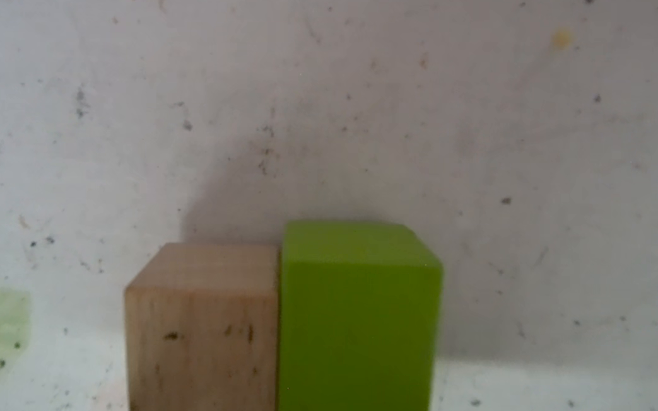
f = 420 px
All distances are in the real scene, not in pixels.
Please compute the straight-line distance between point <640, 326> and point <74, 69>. It comes to 15.5 cm.
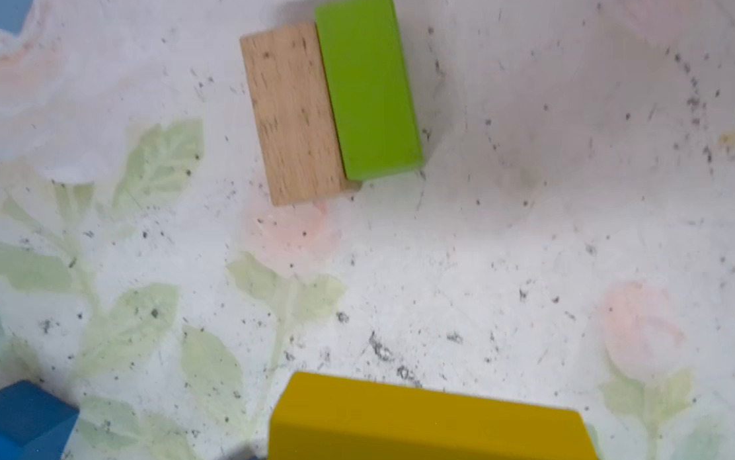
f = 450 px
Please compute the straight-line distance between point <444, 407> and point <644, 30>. It comes to 17.2 cm.
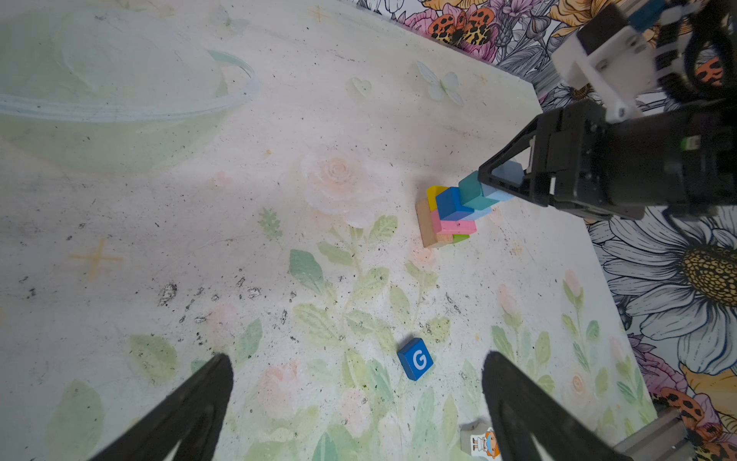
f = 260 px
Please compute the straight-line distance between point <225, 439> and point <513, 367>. It comes to 23.7 cm.
